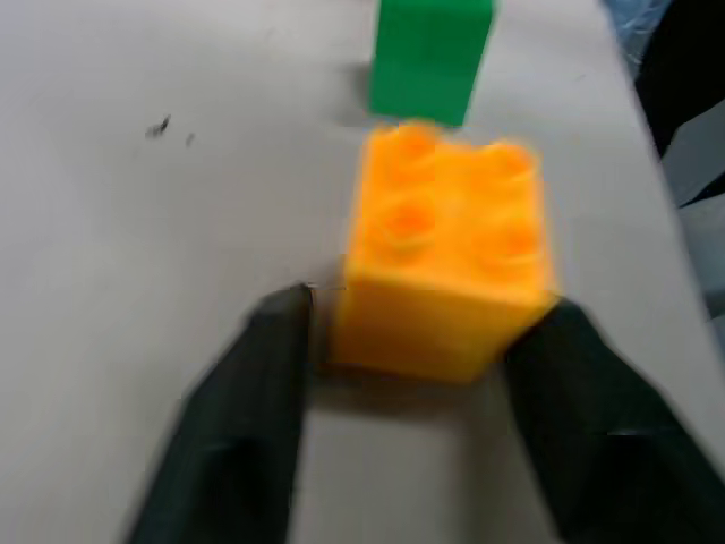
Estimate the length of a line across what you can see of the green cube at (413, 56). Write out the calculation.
Actual size ~ 3.1 cm
Edge pixels: (375, 52), (479, 63)
Size in pixels = sqrt((479 - 375)**2 + (63 - 52)**2) = 105 px
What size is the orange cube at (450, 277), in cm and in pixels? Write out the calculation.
Actual size ~ 4.8 cm
Edge pixels: (432, 377), (474, 148)
Size in pixels = sqrt((474 - 432)**2 + (377 - 148)**2) = 233 px
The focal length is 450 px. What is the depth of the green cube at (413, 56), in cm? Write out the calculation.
Depth = focal length * actual size / size in pixels = 450 * 3.1 / 105 = 13.3 cm
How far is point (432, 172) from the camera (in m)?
0.086
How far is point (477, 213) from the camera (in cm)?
8.3
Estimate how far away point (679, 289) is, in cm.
12.0
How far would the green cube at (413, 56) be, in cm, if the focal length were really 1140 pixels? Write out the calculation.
Depth = focal length * actual size / size in pixels = 1140 * 3.1 / 105 = 33.7 cm
